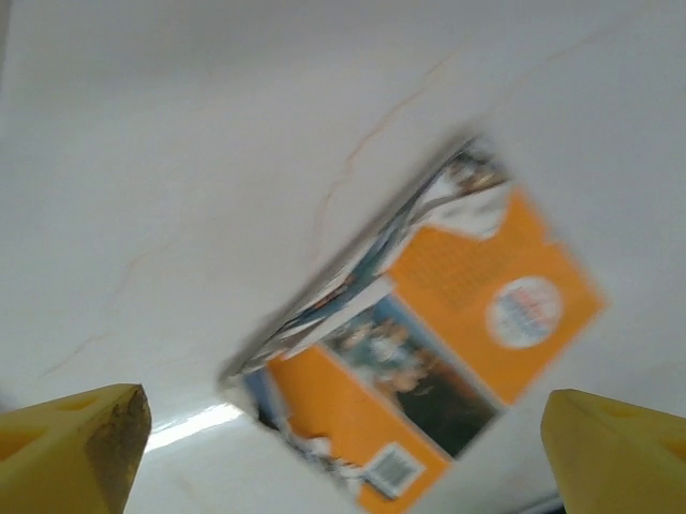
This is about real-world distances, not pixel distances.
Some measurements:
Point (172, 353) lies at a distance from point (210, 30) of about 0.189m.
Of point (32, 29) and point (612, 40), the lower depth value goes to point (32, 29).
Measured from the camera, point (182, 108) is 0.235m away.
